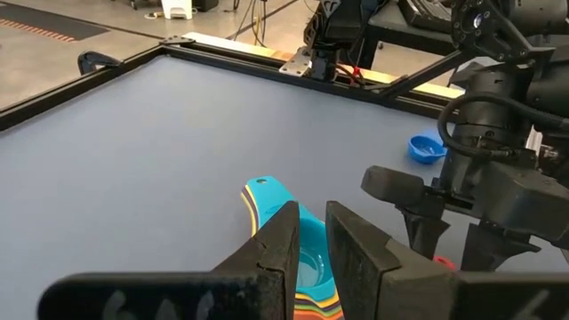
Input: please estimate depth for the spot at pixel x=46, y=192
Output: Maybe 326 mm.
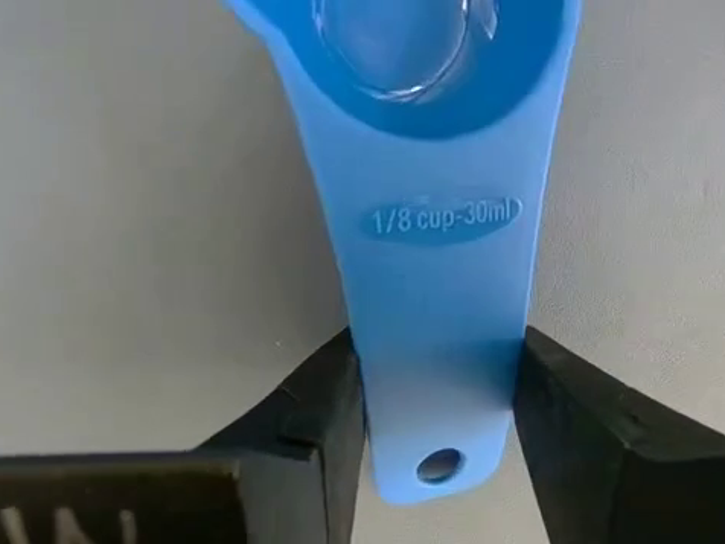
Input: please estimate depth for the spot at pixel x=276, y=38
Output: Maybe 66 mm.
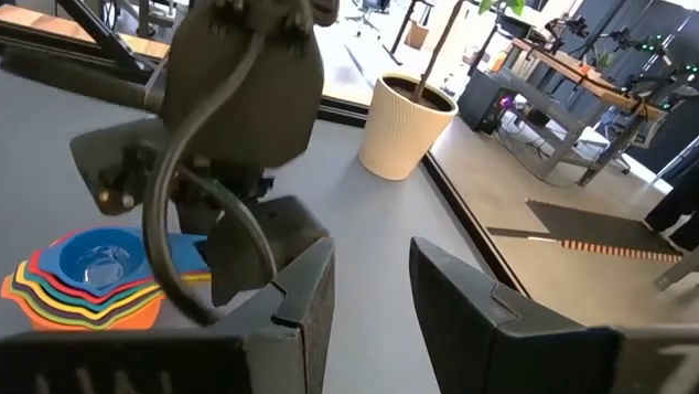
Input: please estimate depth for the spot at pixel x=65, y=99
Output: Maybe 491 mm.
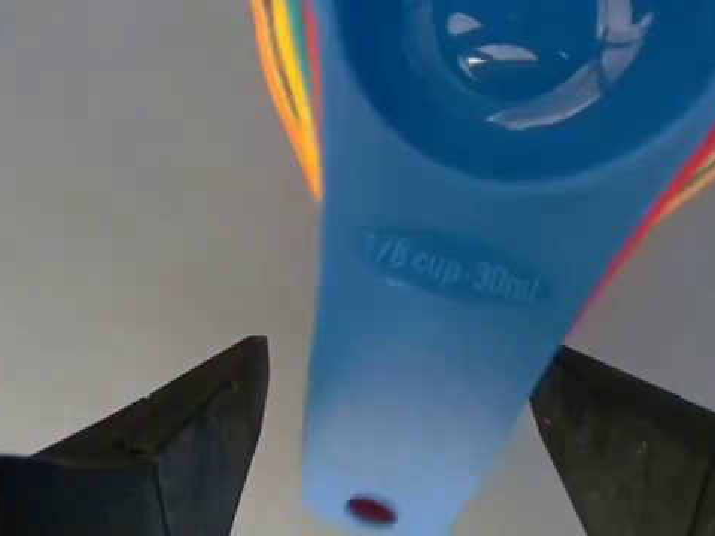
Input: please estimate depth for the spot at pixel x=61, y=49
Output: Maybe 149 mm.
